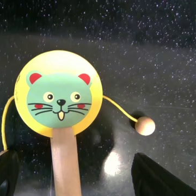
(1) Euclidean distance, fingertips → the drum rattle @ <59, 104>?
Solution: Roughly 3.2 centimetres
